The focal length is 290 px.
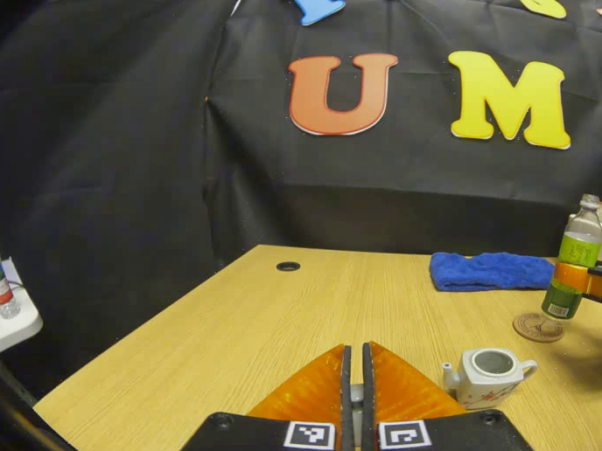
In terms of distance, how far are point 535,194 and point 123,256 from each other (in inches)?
42.02

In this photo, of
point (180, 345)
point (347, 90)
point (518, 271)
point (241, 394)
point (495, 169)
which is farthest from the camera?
point (347, 90)

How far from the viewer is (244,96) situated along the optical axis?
0.750 meters

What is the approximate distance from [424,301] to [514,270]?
23.3 cm

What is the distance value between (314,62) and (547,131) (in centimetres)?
68.1

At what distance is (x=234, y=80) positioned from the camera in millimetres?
750

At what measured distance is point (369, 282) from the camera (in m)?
0.517

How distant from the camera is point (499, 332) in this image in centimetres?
29.1

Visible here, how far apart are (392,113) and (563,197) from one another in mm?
522

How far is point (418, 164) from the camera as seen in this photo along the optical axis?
628 mm

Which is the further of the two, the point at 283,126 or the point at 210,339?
the point at 283,126

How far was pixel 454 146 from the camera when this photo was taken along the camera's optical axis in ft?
1.926

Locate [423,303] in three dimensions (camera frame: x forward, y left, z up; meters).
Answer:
(0.412, -0.199, -0.148)

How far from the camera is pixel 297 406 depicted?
8.3 centimetres

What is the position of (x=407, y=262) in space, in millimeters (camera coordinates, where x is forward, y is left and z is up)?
(615, -247, -99)

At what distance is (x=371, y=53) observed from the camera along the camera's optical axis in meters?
0.636

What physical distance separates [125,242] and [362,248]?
631 mm

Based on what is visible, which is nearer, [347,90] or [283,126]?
[347,90]

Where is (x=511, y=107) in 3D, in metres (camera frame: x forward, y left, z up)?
(0.500, -0.512, 0.357)

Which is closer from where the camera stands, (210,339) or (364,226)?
(210,339)

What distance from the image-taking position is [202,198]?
2.652ft

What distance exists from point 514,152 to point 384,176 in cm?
35.1

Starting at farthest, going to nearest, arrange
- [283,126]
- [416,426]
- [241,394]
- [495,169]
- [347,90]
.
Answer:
1. [283,126]
2. [347,90]
3. [495,169]
4. [241,394]
5. [416,426]
